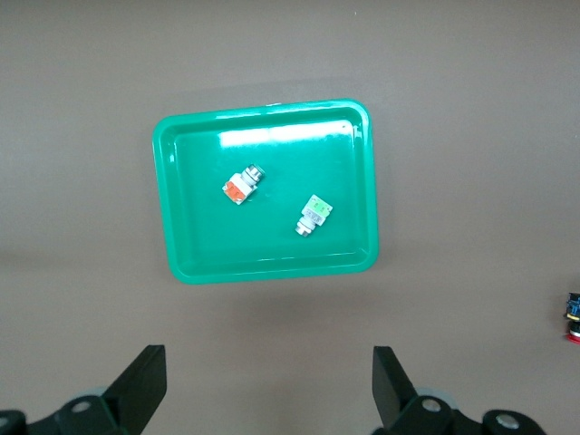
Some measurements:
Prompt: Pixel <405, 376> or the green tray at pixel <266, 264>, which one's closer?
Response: pixel <405, 376>

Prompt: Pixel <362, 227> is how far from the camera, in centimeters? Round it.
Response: 56cm

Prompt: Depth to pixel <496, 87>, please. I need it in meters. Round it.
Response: 0.53m

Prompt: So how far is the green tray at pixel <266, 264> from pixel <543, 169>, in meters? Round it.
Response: 0.46m

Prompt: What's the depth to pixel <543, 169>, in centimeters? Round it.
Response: 55cm

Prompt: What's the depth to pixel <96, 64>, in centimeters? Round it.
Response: 55cm

